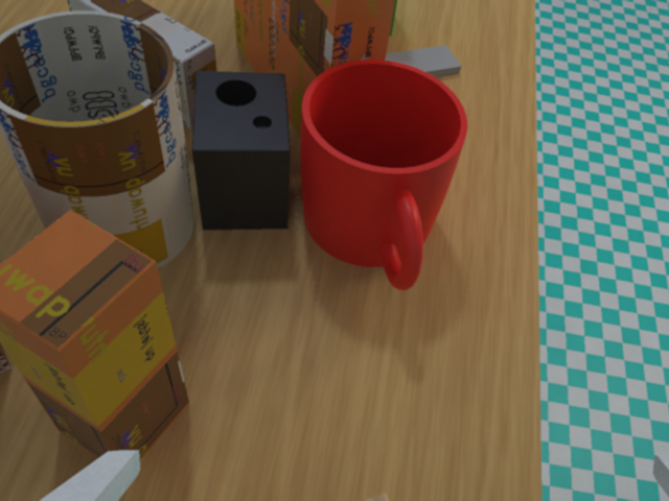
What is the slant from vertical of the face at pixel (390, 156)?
5 deg.
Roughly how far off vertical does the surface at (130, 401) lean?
0 deg.
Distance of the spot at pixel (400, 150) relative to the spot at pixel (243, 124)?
10.3 cm.
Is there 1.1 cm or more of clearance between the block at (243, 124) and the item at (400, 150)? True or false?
False.
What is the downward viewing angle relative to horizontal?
53 deg.
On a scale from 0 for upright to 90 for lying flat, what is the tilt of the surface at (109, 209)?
1 deg.
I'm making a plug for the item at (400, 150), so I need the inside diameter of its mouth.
7.8 cm.
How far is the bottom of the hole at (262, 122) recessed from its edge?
0.5 cm.
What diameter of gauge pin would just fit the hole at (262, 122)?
1.0 cm.
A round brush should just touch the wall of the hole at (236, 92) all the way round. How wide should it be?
2.1 cm.
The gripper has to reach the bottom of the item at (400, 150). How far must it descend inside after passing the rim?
7.7 cm.
